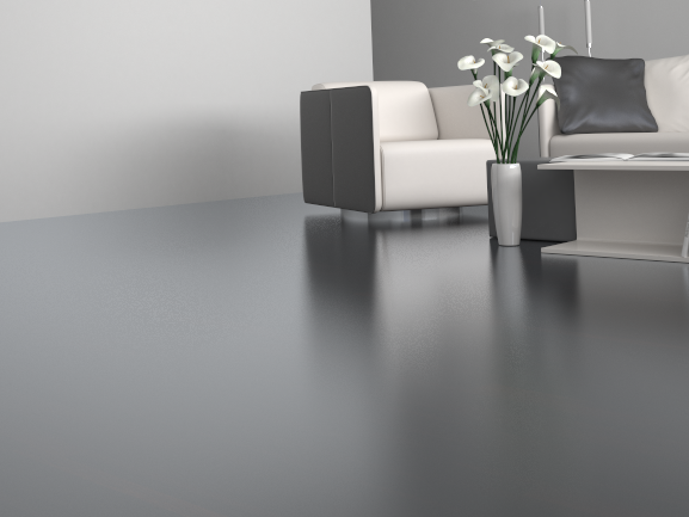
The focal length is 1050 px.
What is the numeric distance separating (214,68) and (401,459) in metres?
5.34

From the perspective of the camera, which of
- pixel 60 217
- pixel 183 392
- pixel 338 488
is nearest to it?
pixel 338 488

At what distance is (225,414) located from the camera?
1866 millimetres

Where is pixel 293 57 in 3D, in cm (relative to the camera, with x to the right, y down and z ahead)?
(-35, -138, 723)

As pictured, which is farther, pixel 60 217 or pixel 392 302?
pixel 60 217

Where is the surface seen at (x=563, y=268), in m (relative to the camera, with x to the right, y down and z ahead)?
(0.70, 0.02, 3.53)

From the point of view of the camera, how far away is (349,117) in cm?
518

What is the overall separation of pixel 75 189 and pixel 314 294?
3.22 m

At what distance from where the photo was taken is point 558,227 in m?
4.22

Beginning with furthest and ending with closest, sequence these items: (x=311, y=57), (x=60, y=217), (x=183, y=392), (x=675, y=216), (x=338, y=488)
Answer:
1. (x=311, y=57)
2. (x=60, y=217)
3. (x=675, y=216)
4. (x=183, y=392)
5. (x=338, y=488)

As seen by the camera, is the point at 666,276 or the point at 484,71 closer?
the point at 666,276

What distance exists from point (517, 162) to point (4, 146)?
2.88 m

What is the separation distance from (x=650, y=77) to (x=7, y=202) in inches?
143

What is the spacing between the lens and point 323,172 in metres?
5.52

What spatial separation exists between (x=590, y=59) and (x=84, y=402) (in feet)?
15.2

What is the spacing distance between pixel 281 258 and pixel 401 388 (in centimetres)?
190

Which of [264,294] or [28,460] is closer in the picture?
[28,460]

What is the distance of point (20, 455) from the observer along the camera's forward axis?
5.41 ft

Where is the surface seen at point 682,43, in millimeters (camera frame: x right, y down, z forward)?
(2472, -1575, 7812)

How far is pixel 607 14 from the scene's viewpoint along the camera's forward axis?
8.15 meters

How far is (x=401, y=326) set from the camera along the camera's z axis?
2611 millimetres

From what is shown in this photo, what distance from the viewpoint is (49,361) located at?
2.28 metres

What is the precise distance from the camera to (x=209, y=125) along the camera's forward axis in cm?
668
